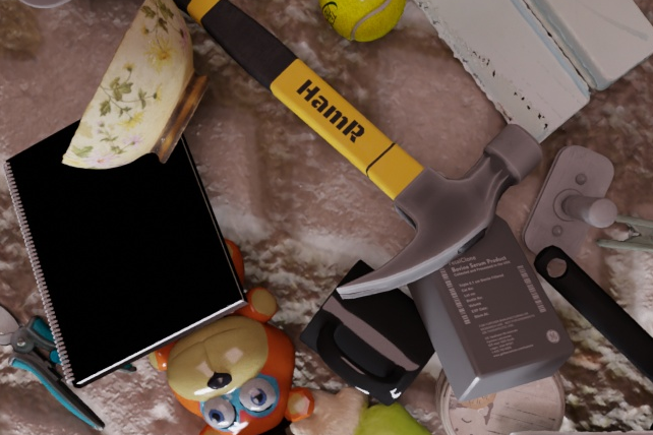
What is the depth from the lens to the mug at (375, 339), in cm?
70.5
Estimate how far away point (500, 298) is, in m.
0.67
